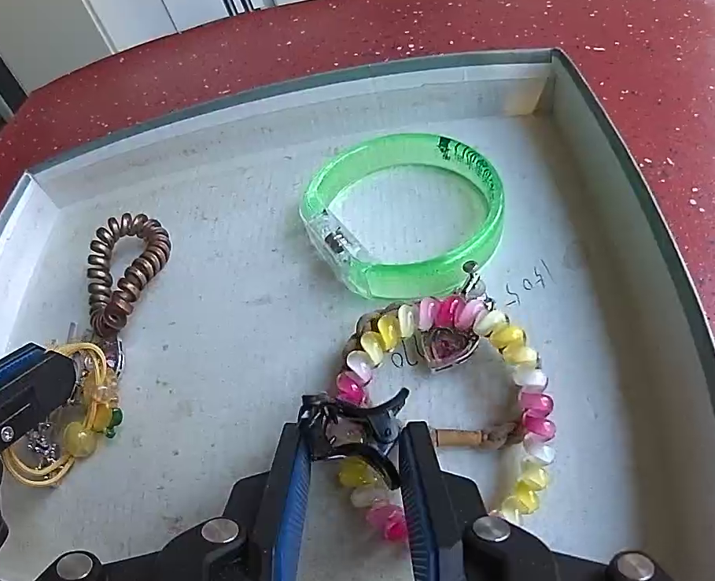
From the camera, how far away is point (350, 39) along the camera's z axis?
28.8cm

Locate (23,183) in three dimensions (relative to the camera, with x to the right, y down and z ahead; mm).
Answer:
(-190, -64, 224)

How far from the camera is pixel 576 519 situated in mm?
113

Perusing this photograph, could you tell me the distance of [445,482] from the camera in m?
0.090

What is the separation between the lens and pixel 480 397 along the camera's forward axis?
0.139m

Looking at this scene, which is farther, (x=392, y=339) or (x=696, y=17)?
(x=696, y=17)

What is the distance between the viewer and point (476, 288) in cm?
15.3

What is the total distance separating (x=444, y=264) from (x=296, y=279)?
0.057 meters

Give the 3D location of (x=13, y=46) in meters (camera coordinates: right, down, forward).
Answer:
(-0.700, -0.516, 0.714)

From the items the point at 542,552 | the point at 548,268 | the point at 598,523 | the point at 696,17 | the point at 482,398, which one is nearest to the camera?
the point at 542,552

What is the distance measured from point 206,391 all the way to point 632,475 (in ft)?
0.459

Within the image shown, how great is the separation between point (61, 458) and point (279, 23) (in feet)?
1.071

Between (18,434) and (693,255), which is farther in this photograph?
(693,255)

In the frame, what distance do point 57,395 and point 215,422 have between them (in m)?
0.056

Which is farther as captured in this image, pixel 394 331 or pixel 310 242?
pixel 310 242

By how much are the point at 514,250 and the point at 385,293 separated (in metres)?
0.050

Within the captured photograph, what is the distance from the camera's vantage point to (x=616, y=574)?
0.059 meters

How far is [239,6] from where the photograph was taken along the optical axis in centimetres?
81.1

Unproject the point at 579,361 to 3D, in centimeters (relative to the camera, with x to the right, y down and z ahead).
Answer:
(6.9, 2.1, 13.8)

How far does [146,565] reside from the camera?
6.6 centimetres

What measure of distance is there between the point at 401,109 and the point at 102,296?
0.507 ft

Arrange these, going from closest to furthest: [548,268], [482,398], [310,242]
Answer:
[482,398]
[548,268]
[310,242]

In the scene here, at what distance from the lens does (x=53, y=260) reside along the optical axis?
224 millimetres
